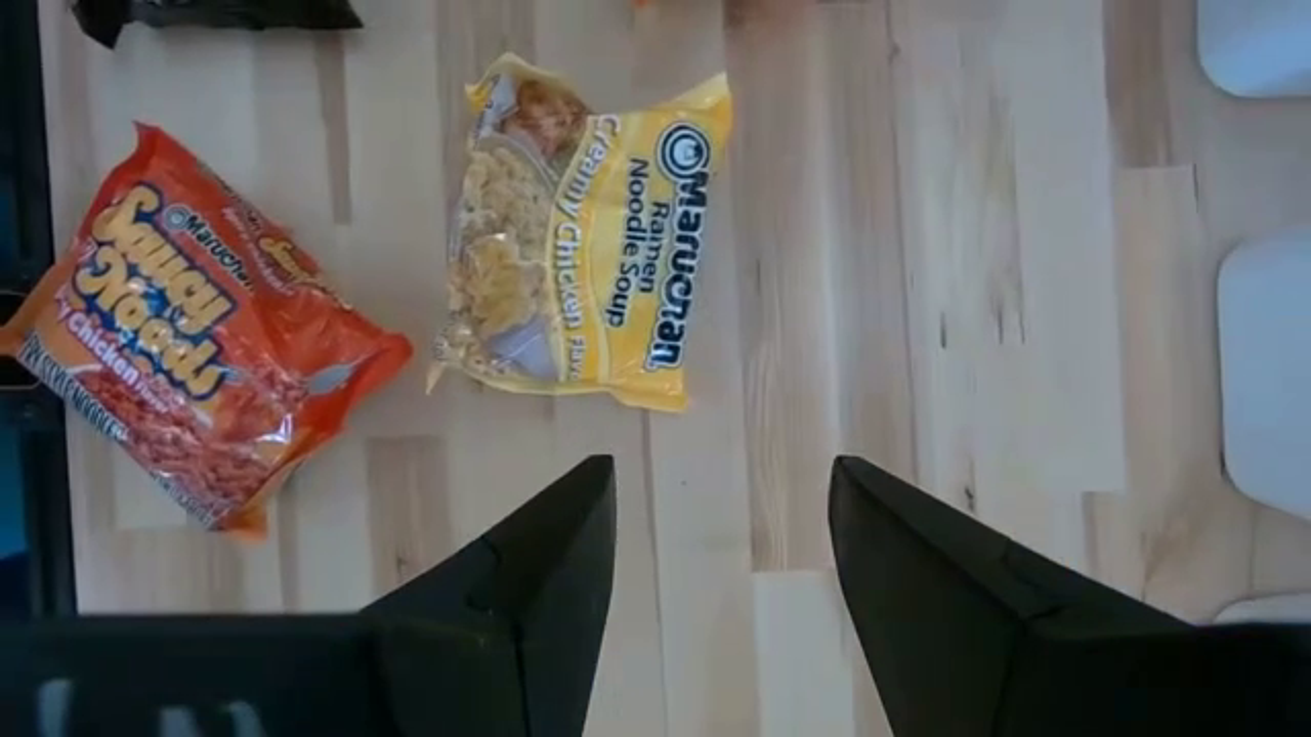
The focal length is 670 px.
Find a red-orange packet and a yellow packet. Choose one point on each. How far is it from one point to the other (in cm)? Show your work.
Red-orange packet: at (185, 328), depth ≈ 25.9 cm
Yellow packet: at (576, 246), depth ≈ 26.8 cm
Offset in the image plane ≈ 15.6 cm
Depth offset = 26.8 − 25.9 = 0.9 cm
Distance = √(offset in the image plane² + depth offset²) = √(15.6² + 0.9²) = 15.6 cm
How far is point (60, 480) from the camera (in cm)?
30.7
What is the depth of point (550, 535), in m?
0.075
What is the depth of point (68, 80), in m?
0.313
